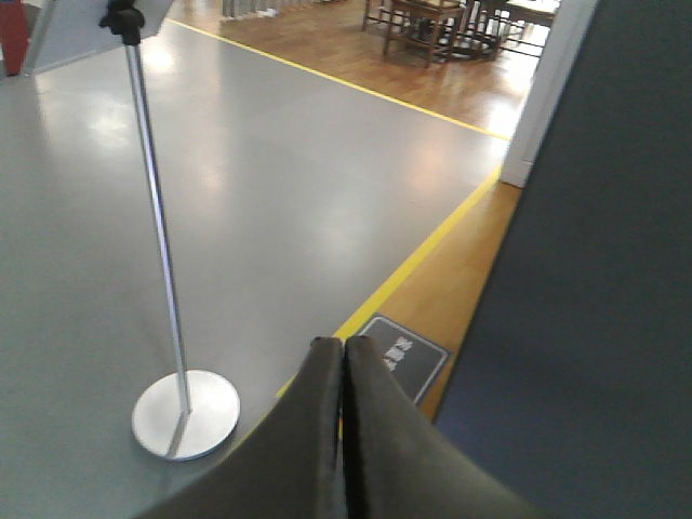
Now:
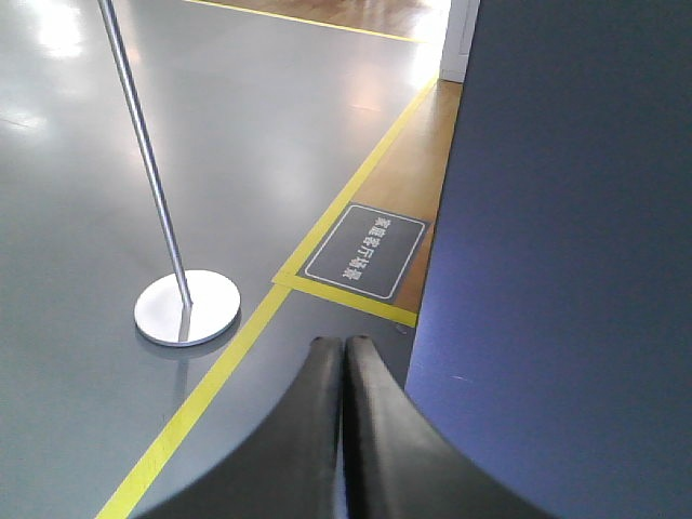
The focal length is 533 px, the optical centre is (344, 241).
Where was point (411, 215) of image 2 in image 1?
[434, 340]
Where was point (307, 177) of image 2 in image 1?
[340, 275]
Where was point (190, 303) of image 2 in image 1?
[189, 410]
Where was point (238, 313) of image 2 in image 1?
[234, 429]
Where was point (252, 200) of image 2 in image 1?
[279, 293]
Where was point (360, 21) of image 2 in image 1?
[433, 101]
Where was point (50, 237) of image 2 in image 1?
[79, 303]
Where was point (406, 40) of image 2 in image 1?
[474, 130]
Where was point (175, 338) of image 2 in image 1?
[165, 450]
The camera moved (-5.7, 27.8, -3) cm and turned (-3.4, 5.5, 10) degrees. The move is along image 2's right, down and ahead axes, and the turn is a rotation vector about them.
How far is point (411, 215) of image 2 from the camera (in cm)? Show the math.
In image 1: (434, 340)
Lens distortion: small
Corrected for the turn = (434, 340) rotated by (3.4, -5.5, -10) degrees = (394, 294)
Disparity in y = 294 - 215 = 79 px
Pixels from centre = 294 - 241 = 53 px
Depth = (focal length * move down - pixels from centre * move ahead) / disparity = (533 * 27.8 - 53 * (-3)) / 79 = (14817.4 - (-159)) / 79 = 14976.4 / 79 = 189.6 cm
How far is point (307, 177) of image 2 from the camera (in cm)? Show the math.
In image 1: (340, 275)
Lens distortion: small
Corrected for the turn = (340, 275) rotated by (3.4, -5.5, -10) degrees = (292, 248)
Disparity in y = 248 - 177 = 71 px
Pixels from centre = 248 - 241 = 7 px
Depth = (focal length * move down - pixels from centre * move ahead) / disparity = (533 * 27.8 - 7 * (-3)) / 71 = (14817.4 - (-21)) / 71 = 14838.4 / 71 = 209.0 cm
